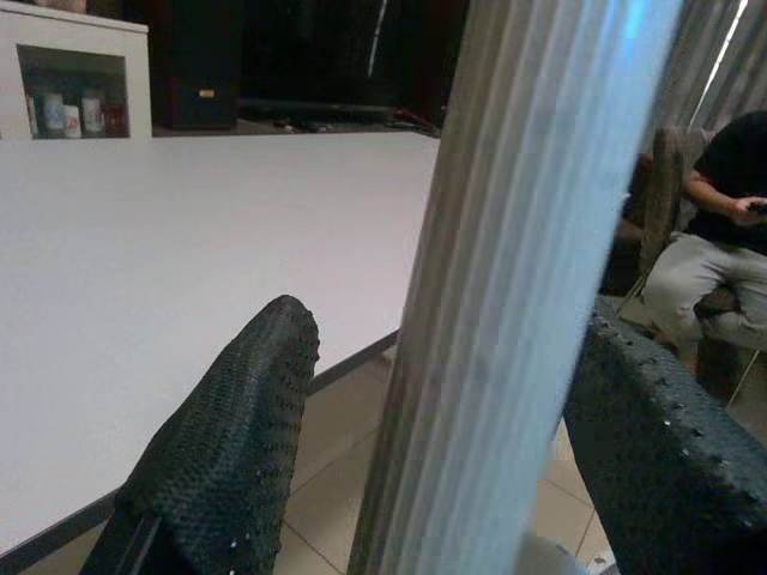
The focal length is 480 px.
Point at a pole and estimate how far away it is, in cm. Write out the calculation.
Location: (517, 300)
Opposite edges: (413, 265), (593, 304)
Size in pixels = sqrt((593 - 413)^2 + (304 - 265)^2) = 184 px
Actual size: about 2.6 cm
Depth = focal length * actual size / size in pixels = 480 * 2.6 / 184 = 6.8 cm
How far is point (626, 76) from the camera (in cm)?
6.1
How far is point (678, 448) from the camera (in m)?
0.06
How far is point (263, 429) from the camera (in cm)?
6.8
